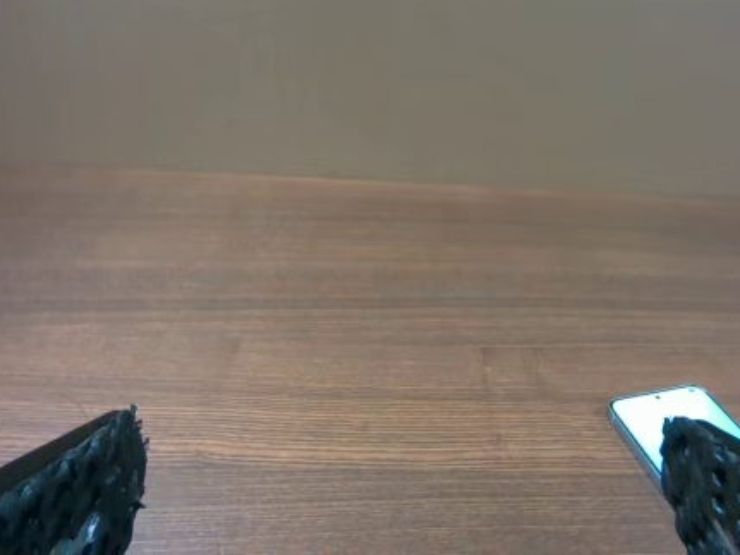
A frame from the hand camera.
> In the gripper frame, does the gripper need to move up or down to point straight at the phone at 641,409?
down
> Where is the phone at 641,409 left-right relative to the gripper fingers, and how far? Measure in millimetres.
137 to the right
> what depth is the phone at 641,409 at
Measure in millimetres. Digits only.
334
